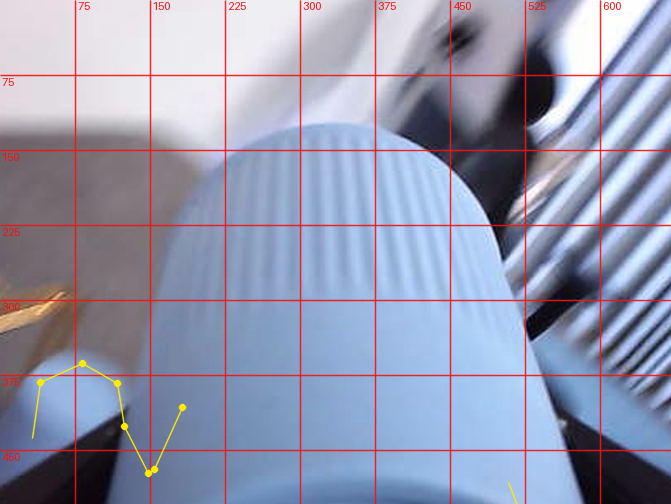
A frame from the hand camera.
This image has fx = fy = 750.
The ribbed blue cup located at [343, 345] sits 84 mm from the camera.
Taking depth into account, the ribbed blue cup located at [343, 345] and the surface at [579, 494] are 35 mm apart.
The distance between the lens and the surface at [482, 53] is 1284 mm.
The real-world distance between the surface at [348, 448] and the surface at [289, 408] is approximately 8 mm.
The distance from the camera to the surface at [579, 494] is 90 mm.
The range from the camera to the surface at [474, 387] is 85 mm.
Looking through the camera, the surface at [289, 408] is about 78 mm away.
